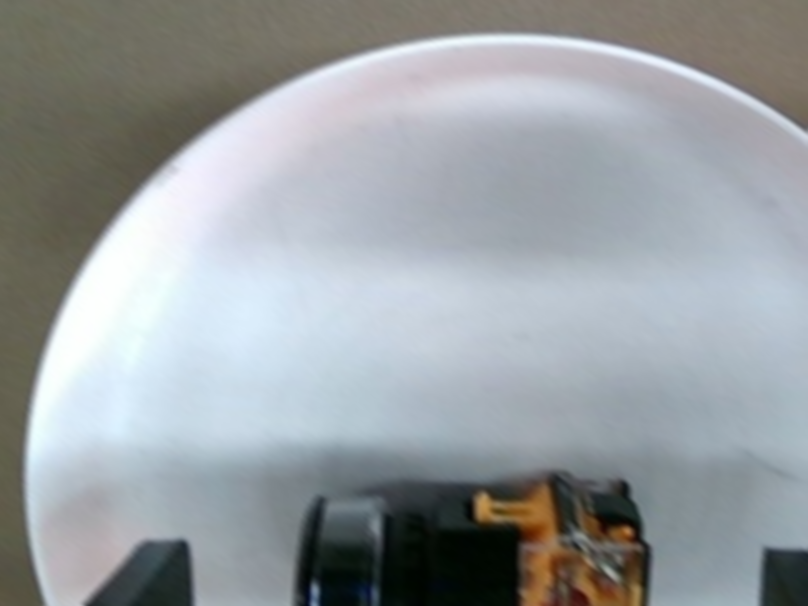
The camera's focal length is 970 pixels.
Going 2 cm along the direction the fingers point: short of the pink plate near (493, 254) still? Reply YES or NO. YES
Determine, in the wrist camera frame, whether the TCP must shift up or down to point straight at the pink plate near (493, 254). up
